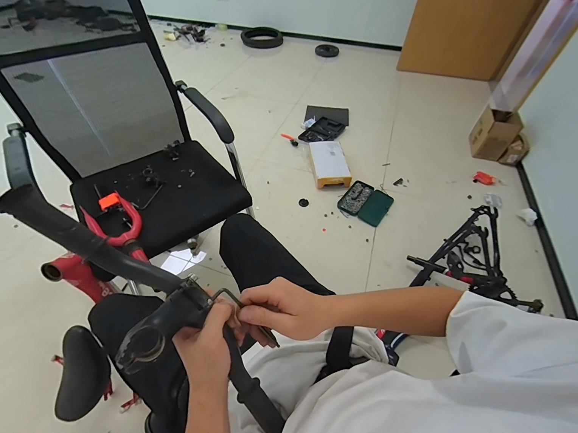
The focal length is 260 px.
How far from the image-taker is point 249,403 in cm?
31.7

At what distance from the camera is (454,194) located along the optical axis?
151.3 cm

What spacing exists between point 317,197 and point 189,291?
4.026 feet

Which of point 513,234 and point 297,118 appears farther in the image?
point 297,118

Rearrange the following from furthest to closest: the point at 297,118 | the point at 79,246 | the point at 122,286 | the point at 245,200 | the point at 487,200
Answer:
the point at 297,118
the point at 487,200
the point at 122,286
the point at 245,200
the point at 79,246

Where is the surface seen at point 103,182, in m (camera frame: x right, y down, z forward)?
(-0.637, -0.117, 0.881)

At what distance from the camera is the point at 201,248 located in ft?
4.055

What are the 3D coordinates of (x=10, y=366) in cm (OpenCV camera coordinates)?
(-97.3, 52.5, 90.0)

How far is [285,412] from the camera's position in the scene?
0.345 metres

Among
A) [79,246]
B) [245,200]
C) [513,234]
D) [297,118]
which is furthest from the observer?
[297,118]

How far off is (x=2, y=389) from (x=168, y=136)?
2.060 meters

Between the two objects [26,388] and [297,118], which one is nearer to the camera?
[26,388]

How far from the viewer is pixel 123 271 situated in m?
0.273

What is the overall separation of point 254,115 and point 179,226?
4.877 ft

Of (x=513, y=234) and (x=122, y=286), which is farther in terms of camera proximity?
(x=513, y=234)

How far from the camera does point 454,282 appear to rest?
3.534 ft

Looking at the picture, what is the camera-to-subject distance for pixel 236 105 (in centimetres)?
206.8

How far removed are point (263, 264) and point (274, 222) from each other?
0.737m

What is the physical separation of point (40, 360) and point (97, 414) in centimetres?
30.7

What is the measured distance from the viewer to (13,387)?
2.835 feet

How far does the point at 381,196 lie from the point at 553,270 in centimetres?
78.5

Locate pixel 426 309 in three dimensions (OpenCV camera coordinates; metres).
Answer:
(0.199, 0.135, 0.372)

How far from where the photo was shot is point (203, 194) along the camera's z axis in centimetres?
84.6
